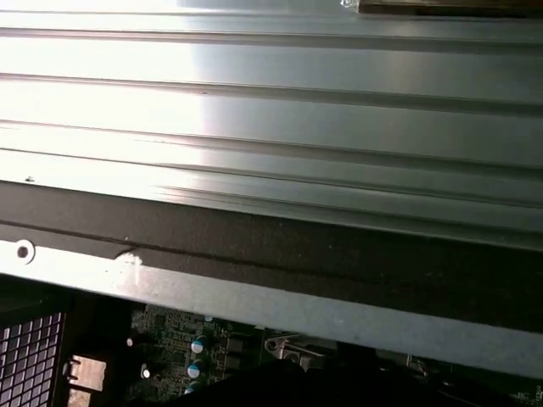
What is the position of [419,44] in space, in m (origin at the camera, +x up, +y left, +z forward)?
(0.108, -0.098, 0.218)

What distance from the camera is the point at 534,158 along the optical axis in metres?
0.200

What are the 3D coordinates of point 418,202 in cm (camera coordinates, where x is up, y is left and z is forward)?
(0.5, -9.4, 21.3)

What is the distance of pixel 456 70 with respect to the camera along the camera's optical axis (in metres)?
0.212

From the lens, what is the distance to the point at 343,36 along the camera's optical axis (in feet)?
0.743

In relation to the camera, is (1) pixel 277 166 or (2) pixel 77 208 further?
(1) pixel 277 166

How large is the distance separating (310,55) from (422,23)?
2.96 inches

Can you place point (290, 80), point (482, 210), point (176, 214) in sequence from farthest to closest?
point (290, 80)
point (482, 210)
point (176, 214)

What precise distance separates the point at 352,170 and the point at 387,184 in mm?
24

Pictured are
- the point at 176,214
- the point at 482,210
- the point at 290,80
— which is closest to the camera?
the point at 176,214

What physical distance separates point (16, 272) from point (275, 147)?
7.17 inches

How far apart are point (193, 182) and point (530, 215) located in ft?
0.712

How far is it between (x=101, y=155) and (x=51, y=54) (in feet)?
0.311

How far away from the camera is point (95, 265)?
0.062 metres

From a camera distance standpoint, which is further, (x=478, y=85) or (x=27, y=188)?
(x=478, y=85)

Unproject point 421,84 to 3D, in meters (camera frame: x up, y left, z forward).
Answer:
(0.081, -0.098, 0.215)

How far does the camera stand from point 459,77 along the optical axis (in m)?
0.211

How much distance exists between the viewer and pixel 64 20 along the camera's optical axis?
265 millimetres

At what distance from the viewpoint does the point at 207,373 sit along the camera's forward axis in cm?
20.7

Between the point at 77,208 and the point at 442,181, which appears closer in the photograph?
the point at 77,208

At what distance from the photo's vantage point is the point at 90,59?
0.258m

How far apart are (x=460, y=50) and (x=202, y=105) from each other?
17.4 centimetres

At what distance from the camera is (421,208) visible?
212 mm
